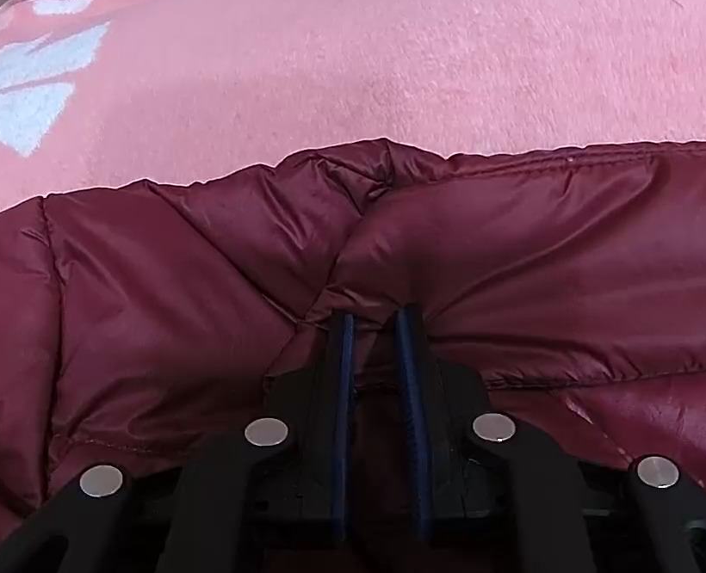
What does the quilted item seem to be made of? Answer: It seems to be made of a smooth, slightly shiny synthetic fabric with padding inside.
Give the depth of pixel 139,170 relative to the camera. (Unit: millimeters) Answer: Approximately 149mm.
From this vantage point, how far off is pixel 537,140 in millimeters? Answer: Approximately 125mm.
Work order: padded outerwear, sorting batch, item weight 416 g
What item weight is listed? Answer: 416 g
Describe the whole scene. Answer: A dark red, quilted padded item lies across a fuzzy pink surface with a pale patterned patch at the upper left. A black gripper with two blue-lined jaws reaches in from the bottom, with its jaws apart over the padded fabric.
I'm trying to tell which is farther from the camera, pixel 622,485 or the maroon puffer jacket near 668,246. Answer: The maroon puffer jacket near 668,246.
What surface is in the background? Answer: A fuzzy pink blanket
